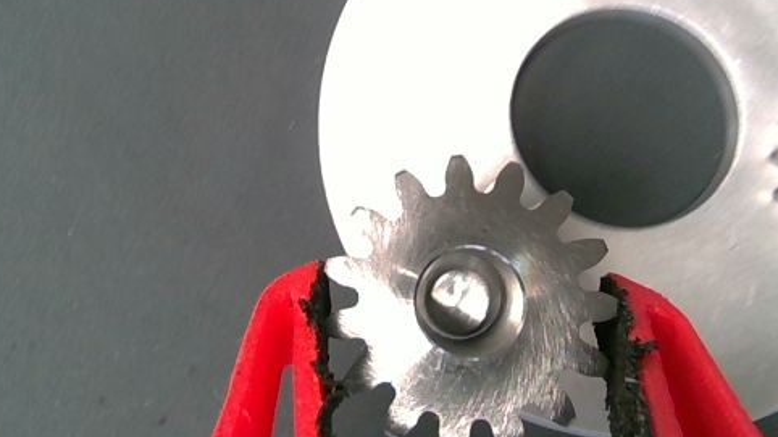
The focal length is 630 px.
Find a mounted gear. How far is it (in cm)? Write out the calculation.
Position in the image: (472, 310)
Endpoints: (335, 318), (607, 296)
Size in the image = √((607 − 335)² + (318 − 296)²) = 273 px
Physical size ≈ 3.7 cm
Depth = focal length × physical size / size in the image = 630 × 3.7 / 273 = 8.5 cm
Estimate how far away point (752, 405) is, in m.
0.127
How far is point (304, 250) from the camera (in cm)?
14.3
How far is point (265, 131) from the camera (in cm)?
14.8
